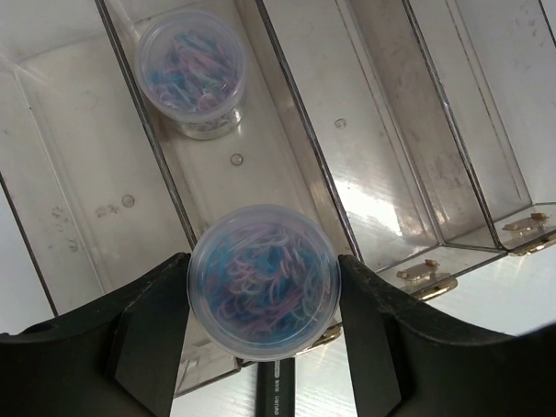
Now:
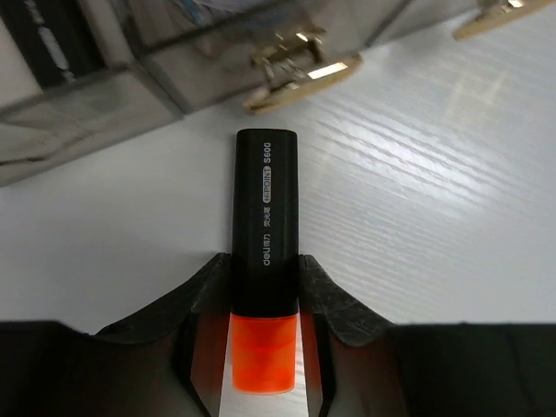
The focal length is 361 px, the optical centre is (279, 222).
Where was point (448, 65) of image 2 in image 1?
hidden
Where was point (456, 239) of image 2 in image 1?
hidden
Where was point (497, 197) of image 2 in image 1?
hidden
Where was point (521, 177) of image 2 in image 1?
hidden
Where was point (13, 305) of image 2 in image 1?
out of view
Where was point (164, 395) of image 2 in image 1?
on the gripper
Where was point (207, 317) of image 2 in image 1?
on the gripper
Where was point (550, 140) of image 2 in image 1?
hidden
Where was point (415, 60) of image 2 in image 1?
hidden
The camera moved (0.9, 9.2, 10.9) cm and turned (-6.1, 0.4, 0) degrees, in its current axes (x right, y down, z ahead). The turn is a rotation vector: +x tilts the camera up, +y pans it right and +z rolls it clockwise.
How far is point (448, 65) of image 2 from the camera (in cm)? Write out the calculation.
Match in image 1: hidden, so can't triangulate
Depth: about 15.1 cm
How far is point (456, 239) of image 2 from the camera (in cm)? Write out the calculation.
Match in image 1: hidden, so can't triangulate
Depth: about 15.8 cm
